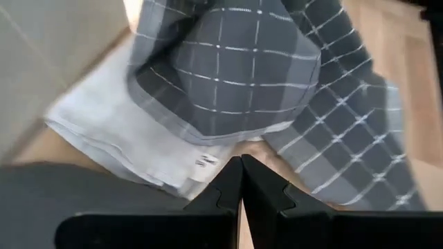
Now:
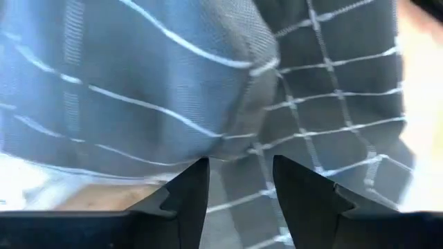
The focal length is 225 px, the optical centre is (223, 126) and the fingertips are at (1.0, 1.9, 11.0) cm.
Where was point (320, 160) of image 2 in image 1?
[338, 94]
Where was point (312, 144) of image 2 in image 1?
[330, 89]
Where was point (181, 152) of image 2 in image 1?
[291, 101]
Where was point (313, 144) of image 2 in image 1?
[331, 89]
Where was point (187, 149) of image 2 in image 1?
[293, 99]
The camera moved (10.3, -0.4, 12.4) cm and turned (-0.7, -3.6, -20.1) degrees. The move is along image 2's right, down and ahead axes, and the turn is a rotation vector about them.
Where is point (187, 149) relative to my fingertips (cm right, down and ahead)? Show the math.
Match in image 1: (293, 99)
Lens distortion: small
Without the rotation = (293, 99) rotated by (0.7, 3.6, 20.1) degrees = (314, 124)
Parallax in x = 314 − 187 = 127 px
Pixels from centre = 314 − 223 = 91 px
Depth = (focal length × move right − pixels from centre × move ahead) ÷ parallax = (225 × 10.3 − 91 × 12.4) ÷ 127 = (2317.5 − 1128.4) ÷ 127 = 1189.1 ÷ 127 = 9.4 cm
Right of the camera = (x − centre x) × depth ÷ focal length = (187 − 223) × 9.4 ÷ 225 = -1.5 cm
Down from the camera = (y − centre y) × depth ÷ focal length = (149 − 126) × 9.4 ÷ 225 = 1.0 cm
Offset = (right, down, depth) − fingertips = (-1.5, 1.0, 9.4) − (1.0, 1.9, 11.0) = (-2.5, -0.9, -1.6) cm
Would closing now pinch that exact spot? maybe
